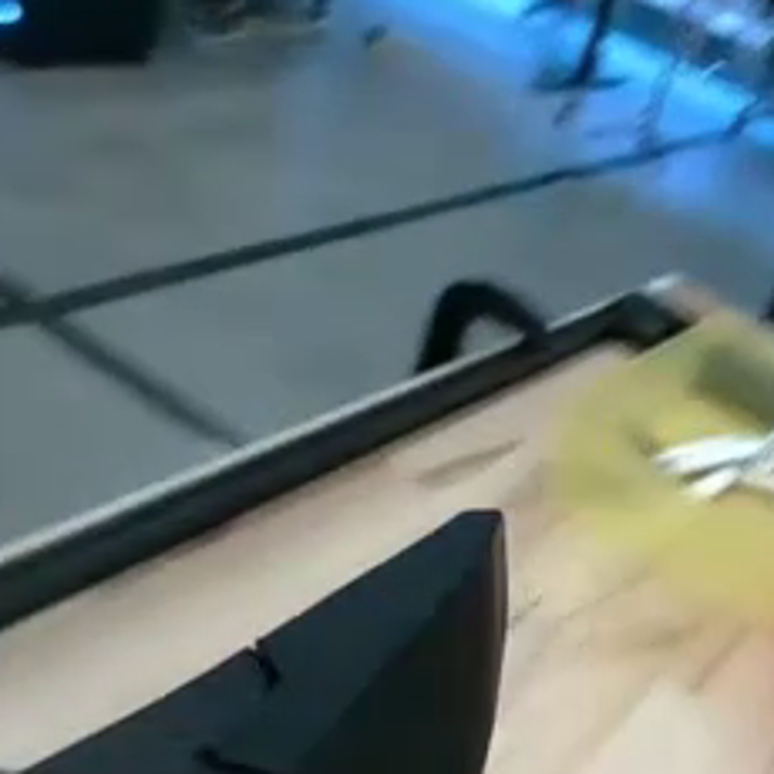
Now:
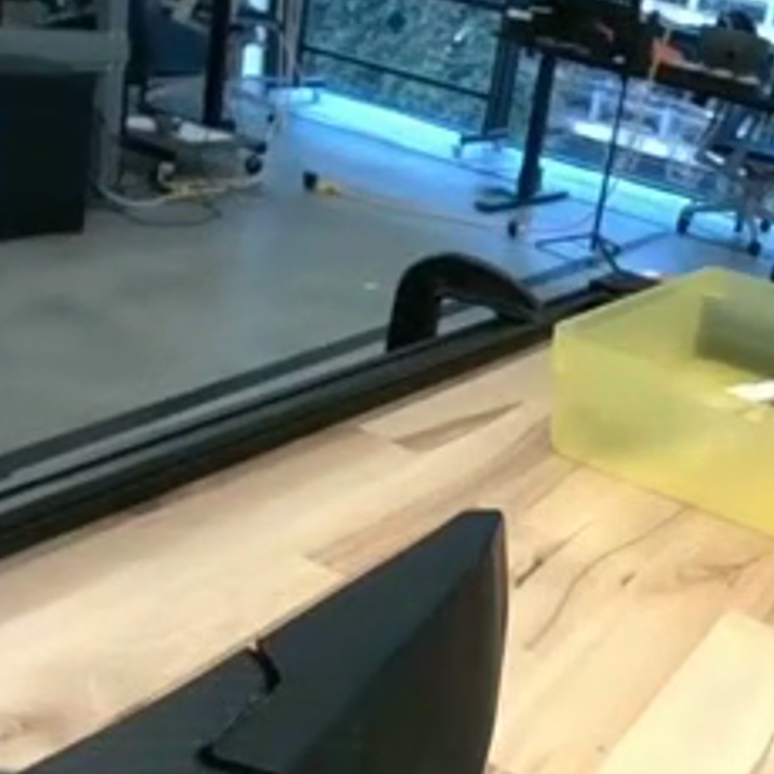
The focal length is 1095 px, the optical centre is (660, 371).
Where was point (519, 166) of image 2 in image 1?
[582, 47]
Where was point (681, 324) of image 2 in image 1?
[679, 373]
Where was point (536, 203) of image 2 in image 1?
[593, 88]
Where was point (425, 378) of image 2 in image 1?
[448, 407]
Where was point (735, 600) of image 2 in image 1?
[671, 668]
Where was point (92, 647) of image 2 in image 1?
[164, 678]
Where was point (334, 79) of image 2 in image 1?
out of view
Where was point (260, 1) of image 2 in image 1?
out of view
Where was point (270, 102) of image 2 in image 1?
out of view
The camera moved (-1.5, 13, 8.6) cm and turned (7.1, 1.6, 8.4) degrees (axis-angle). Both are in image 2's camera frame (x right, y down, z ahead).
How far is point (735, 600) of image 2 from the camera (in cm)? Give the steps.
Same point in image 1: (671, 668)
Lens distortion: small
Without the rotation = (671, 668) rotated by (-7.1, -1.6, -8.4) degrees = (696, 816)
Shift in y = 816 - 600 = 216 px
Pixels from centre = 816 - 371 = 445 px
Depth = (focal length × move down - pixels from centre × move ahead) / shift = (1095 × 13 - 445 × 8.6) / 216 = (14235 - 3827) / 216 = 10408 / 216 = 48.2 cm
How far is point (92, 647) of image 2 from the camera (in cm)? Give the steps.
Same point in image 1: (164, 678)
Lens distortion: small
Without the rotation = (164, 678) rotated by (-7.1, -1.6, -8.4) degrees = (165, 913)
Shift in y = 913 - 647 = 266 px
Pixels from centre = 913 - 371 = 542 px
Depth = (focal length × move down - pixels from centre × move ahead) / shift = (1095 × 13 - 542 × 8.6) / 266 = (14235 - 4661.2) / 266 = 9573.8 / 266 = 36.0 cm
